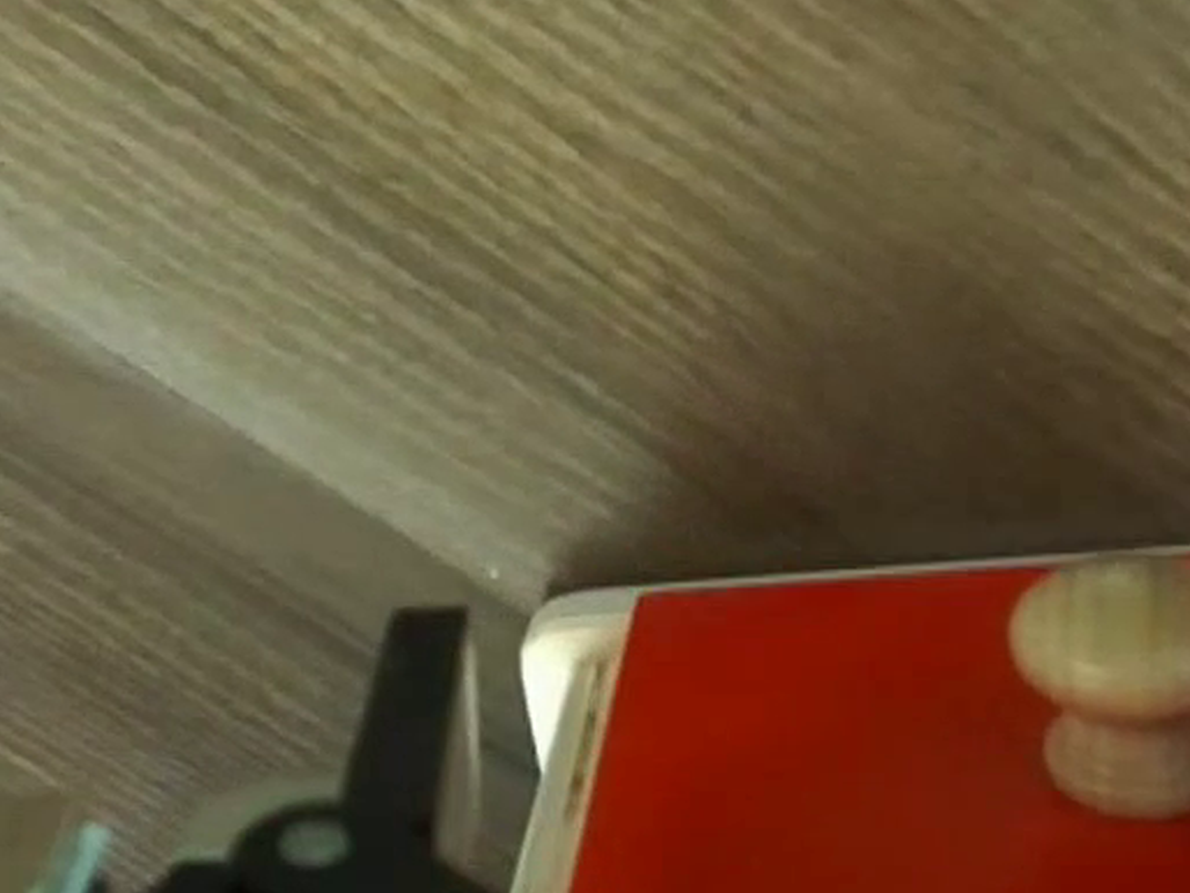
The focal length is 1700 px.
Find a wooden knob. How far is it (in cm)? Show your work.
Location: (1130, 635)
Opposite edges: (1134, 558), (1134, 815)
Size in pixels = 815 - 558 = 257 px
Actual size ≈ 2.6 cm
Depth = focal length * actual size / size in pixels = 1700 * 2.6 / 257 = 17.2 cm
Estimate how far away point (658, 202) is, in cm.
21.1
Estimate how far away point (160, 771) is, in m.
0.26
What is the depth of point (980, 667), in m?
0.20
